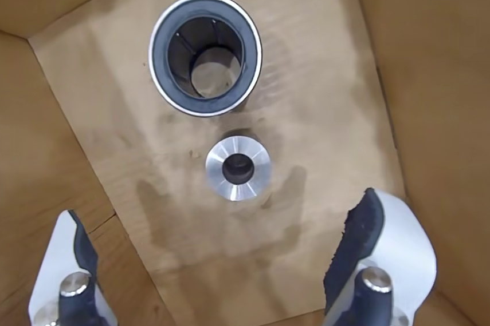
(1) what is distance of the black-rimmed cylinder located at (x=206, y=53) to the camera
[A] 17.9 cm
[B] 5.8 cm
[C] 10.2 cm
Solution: A
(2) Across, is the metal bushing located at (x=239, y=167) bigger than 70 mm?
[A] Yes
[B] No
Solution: B
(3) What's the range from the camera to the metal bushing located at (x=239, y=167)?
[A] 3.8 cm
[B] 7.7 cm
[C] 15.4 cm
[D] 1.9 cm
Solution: C
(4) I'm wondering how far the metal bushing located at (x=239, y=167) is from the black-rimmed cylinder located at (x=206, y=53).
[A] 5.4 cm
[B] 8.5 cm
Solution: B
